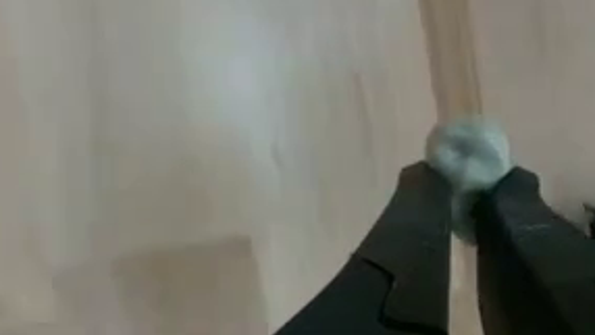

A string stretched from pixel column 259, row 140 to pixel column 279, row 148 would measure 0.005 m.
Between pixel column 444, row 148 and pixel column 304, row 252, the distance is 0.054 m.
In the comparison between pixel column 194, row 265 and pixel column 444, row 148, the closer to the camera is pixel column 444, row 148.
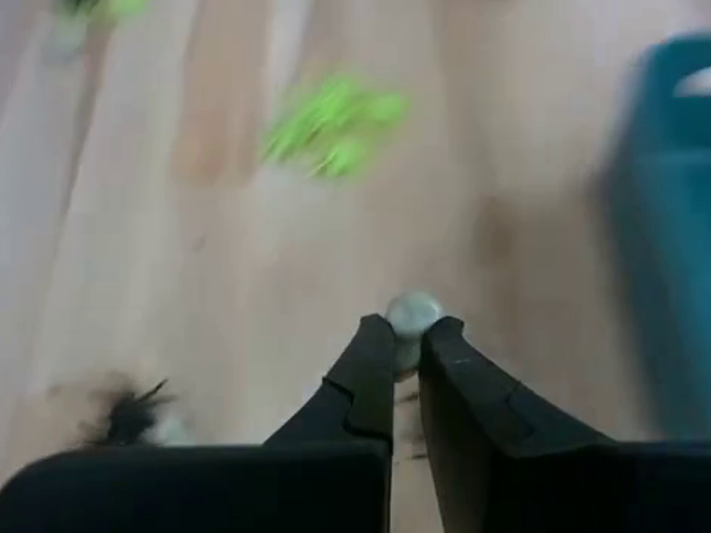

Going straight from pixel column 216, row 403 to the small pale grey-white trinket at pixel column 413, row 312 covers 0.110 m.
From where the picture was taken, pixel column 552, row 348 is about 0.184 m away.
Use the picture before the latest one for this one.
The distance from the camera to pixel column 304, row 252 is 0.149 m.
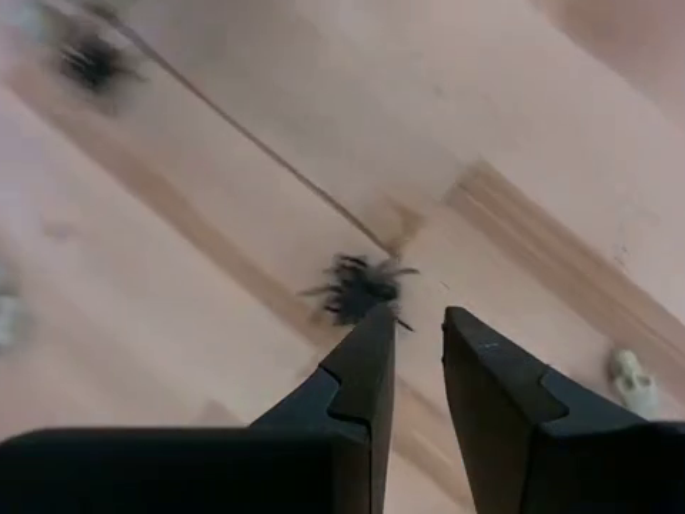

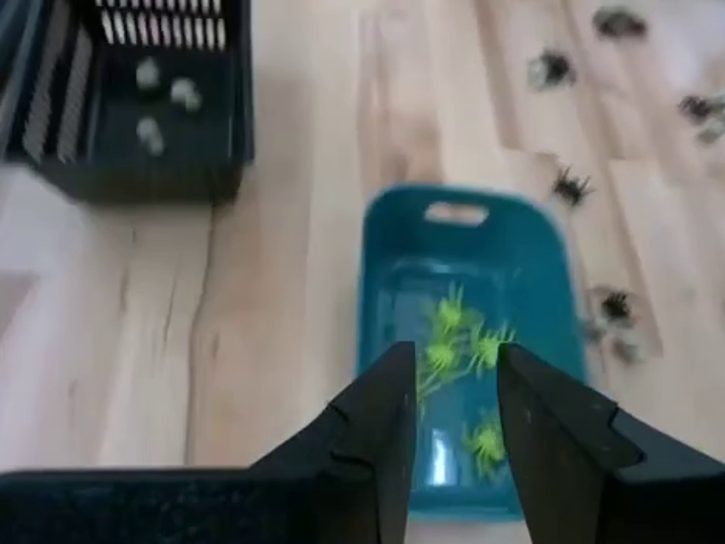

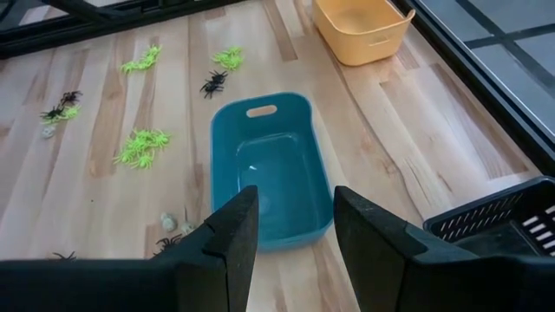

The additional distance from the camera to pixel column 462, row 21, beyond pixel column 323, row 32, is 1.281 m.
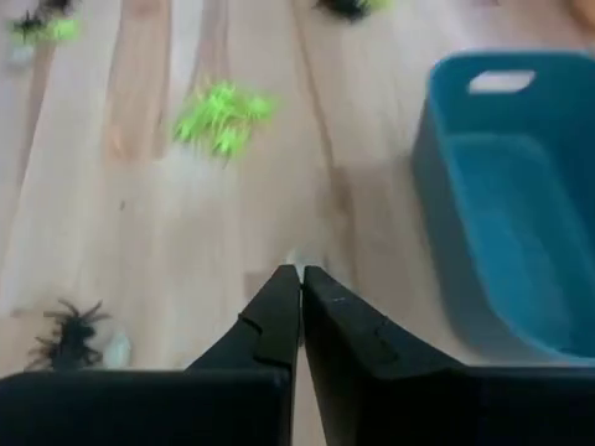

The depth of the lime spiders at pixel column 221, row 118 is 0.260 m.
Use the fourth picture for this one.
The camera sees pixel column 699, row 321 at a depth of 0.303 m.
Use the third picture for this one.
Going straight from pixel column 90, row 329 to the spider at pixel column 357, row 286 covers 0.111 m.
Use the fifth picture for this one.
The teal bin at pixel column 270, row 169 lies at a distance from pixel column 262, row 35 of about 0.259 m.
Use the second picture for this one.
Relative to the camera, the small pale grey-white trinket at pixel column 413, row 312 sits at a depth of 0.106 m.
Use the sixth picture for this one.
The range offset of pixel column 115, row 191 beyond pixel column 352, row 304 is 0.148 m.
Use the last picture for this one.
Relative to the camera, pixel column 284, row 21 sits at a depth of 0.310 m.
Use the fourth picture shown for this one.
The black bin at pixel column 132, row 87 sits 0.333 m from the camera.
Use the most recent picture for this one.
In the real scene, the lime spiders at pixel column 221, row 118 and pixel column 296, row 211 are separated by 0.083 m, point to point.
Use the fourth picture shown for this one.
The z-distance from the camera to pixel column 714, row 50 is 0.447 m.
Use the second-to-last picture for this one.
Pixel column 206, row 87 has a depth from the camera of 0.404 m.
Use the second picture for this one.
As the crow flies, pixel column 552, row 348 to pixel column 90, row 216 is 0.205 m.
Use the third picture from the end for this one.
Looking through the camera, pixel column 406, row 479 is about 0.086 m away.
